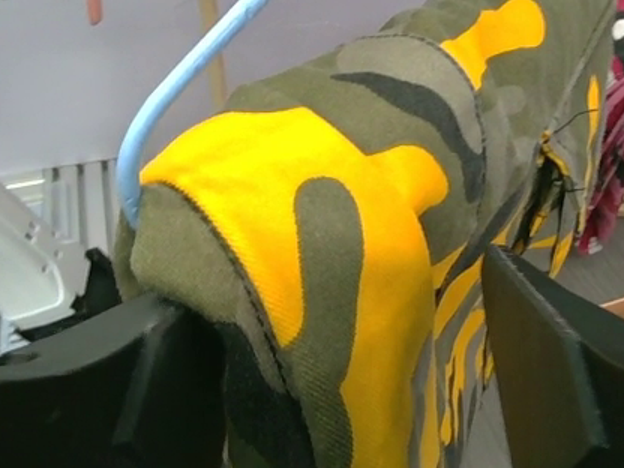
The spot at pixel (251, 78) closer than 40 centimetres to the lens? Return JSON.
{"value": false}
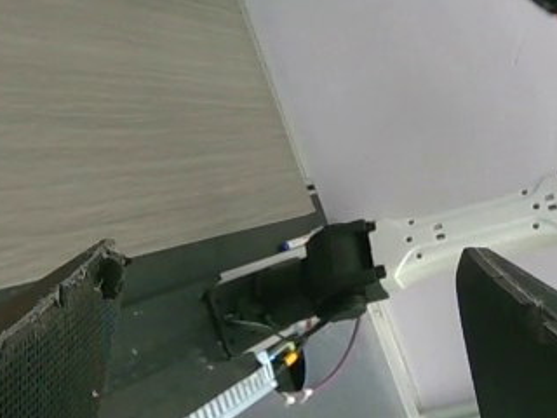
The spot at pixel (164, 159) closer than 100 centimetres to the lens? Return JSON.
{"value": true}
